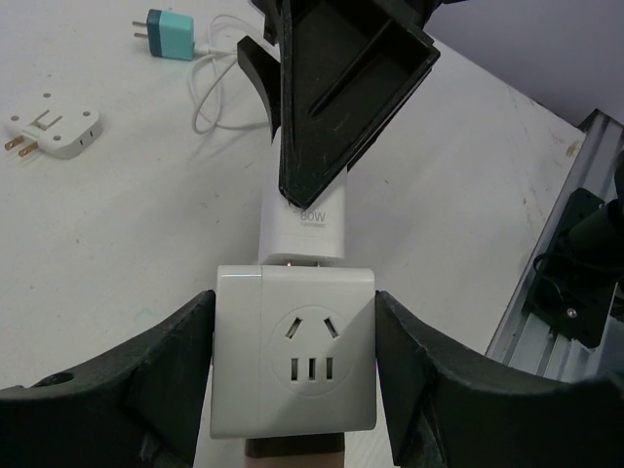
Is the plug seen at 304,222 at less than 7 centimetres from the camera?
no
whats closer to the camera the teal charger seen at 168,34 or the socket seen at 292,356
The socket sits closer.
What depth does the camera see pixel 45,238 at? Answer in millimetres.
Maybe 286 millimetres.
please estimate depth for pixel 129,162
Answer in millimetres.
About 339 millimetres from the camera.
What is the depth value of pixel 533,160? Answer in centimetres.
Maybe 47.8 centimetres.
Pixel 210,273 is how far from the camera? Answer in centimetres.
Close to 30.3 centimetres.
